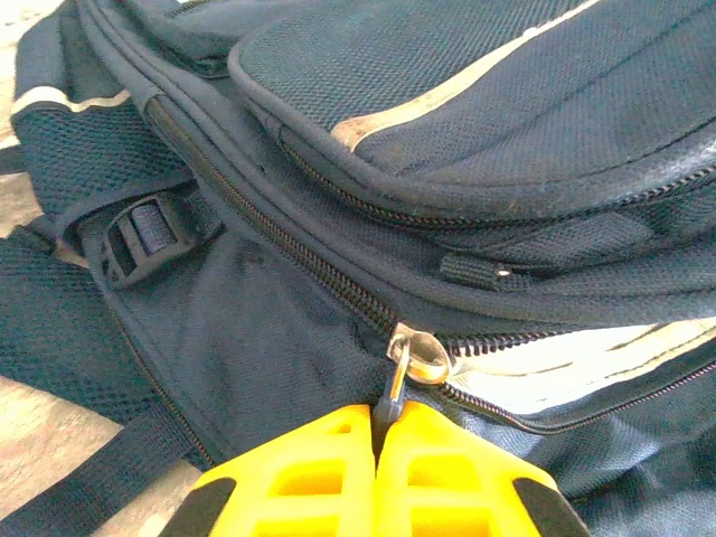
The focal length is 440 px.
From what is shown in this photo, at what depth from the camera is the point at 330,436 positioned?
0.08m

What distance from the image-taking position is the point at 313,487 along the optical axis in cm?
7.2

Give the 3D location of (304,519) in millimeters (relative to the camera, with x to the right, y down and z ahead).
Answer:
(-8, 33, 58)

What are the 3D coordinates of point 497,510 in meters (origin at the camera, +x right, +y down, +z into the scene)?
(0.017, 0.031, 0.056)

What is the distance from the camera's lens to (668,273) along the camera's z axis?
8.9 cm

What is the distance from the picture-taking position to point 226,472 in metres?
0.07

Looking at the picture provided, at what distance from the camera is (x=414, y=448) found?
72 mm

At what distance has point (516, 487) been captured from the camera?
0.197 ft

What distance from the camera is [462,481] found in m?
0.07

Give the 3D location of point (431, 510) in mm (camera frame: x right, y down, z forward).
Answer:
(9, 32, 57)

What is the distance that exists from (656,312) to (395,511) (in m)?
0.07

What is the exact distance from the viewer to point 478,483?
6.2 cm

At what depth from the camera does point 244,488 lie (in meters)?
0.06
